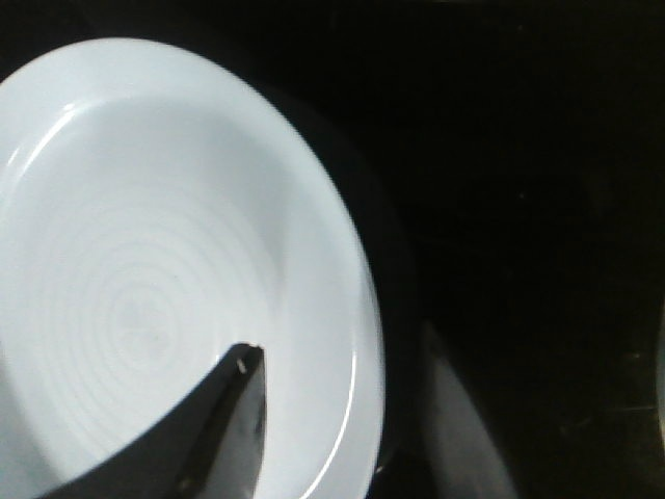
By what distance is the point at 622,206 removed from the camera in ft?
0.419

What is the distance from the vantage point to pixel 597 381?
13.0cm

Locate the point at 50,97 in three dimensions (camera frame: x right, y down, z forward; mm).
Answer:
(-96, -48, 178)

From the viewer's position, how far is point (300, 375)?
0.152m

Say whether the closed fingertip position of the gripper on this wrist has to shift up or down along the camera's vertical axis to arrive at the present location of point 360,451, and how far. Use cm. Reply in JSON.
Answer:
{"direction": "down", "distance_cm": 2.7}

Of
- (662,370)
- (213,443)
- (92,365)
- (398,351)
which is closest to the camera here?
(213,443)

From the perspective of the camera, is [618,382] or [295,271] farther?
[295,271]

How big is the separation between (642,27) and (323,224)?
0.092 m

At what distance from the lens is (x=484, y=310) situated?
13.8 centimetres

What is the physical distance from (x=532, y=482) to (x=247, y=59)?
0.465 feet

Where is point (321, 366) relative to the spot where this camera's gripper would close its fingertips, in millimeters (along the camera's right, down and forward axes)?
(-5, 6, 33)

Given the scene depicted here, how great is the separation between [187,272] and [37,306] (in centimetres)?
6.7

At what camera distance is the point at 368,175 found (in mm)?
149

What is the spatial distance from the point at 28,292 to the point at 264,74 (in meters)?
0.120

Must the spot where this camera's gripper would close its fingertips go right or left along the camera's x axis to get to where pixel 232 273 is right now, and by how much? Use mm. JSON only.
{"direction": "left", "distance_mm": 34}

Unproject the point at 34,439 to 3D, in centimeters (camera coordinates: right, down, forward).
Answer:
(-10.8, 7.4, 18.9)

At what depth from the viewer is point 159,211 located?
0.175 m

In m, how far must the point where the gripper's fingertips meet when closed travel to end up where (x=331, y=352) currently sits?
0.031

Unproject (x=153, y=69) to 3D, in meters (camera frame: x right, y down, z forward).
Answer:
(-0.052, -0.050, 0.154)

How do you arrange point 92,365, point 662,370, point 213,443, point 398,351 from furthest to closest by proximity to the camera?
point 92,365 > point 398,351 > point 662,370 > point 213,443

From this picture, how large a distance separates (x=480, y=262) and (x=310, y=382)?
0.060 metres

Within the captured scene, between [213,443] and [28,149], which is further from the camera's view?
[28,149]

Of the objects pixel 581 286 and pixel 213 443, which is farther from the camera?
pixel 581 286

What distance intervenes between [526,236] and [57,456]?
0.581 feet

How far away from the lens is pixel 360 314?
143mm

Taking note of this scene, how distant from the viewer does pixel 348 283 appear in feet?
0.472

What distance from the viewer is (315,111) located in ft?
0.507
